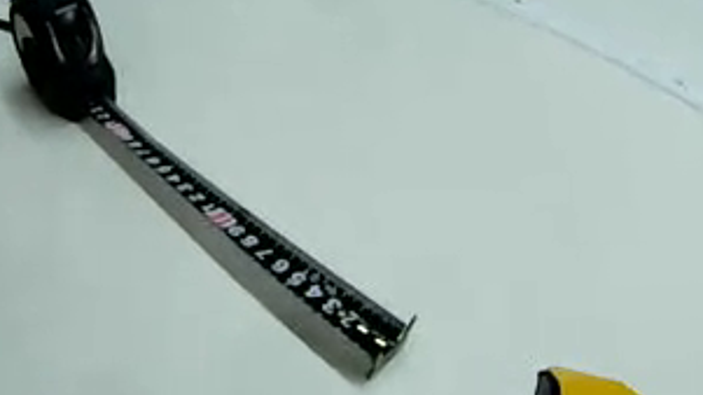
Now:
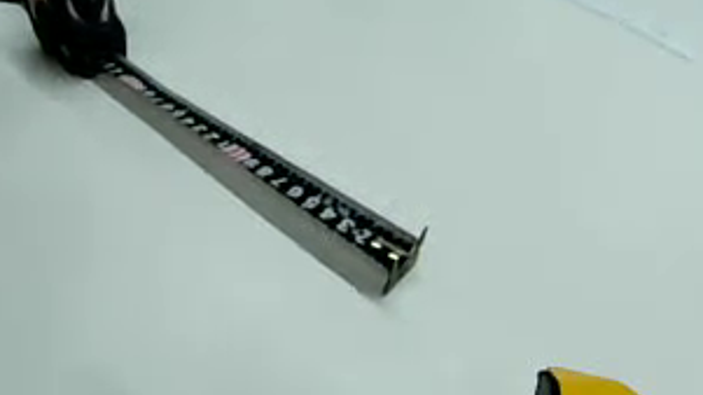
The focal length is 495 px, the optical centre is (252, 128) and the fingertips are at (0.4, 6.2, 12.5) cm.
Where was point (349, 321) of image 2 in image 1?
out of view
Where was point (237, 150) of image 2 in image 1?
[222, 215]
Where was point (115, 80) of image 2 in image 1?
[102, 127]
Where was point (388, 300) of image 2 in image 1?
[372, 386]
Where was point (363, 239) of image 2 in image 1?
[349, 322]
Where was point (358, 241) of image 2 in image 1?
[343, 325]
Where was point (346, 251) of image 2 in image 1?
[330, 334]
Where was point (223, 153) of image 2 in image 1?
[207, 217]
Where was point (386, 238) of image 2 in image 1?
[373, 323]
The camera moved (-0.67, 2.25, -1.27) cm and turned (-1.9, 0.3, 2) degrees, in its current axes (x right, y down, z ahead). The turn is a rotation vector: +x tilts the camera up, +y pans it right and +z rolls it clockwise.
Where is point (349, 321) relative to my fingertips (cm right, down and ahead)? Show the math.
Match in image 1: out of view, so can't triangulate
Estimated depth ≈ 18.4 cm
Right of the camera ≈ 3.8 cm
Down from the camera ≈ 7.7 cm
From the fingertips = (right, down, depth) - fingertips = (3.8, 7.7, 18.4) - (0.4, 6.2, 12.5) = (3.4, 1.5, 5.9) cm
Between the fingers? no
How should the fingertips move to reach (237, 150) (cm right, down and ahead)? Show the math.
Match in image 1: (222, 215)
Lens distortion: small
Without the rotation = (222, 215) rotated by (1.9, -0.3, -2) degrees = (222, 199)
Parallax in y = 199 - 150 = 49 px
Pixels from centre = 199 - 128 = 71 px
Depth = (focal length · move down - pixels from centre · move ahead) / parallax = (495 · 2.25 - 71 · (-1.27)) / 49 = (1113.75 - (-90.17)) / 49 = 1203.92 / 49 = 24.6 cm
Right of the camera = (x - centre x) · depth / focal length = (237 - 252) · 24.6 / 495 = -0.7 cm
Down from the camera = (y - centre y) · depth / focal length = (150 - 128) · 24.6 / 495 = 1.1 cm
From the fingertips = (right, down, depth) - fingertips = (-0.7, 1.1, 24.6) - (0.4, 6.2, 12.5) = (-1.1, -5.1, 12.1) cm
Between the fingers? no
